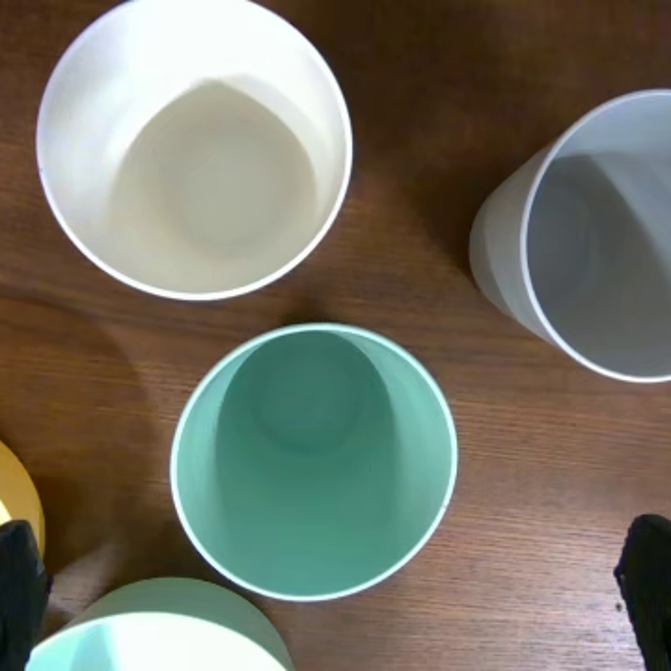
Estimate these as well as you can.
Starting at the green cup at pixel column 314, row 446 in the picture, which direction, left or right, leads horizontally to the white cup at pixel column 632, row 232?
right
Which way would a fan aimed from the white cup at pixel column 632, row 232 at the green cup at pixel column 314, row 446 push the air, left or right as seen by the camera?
left
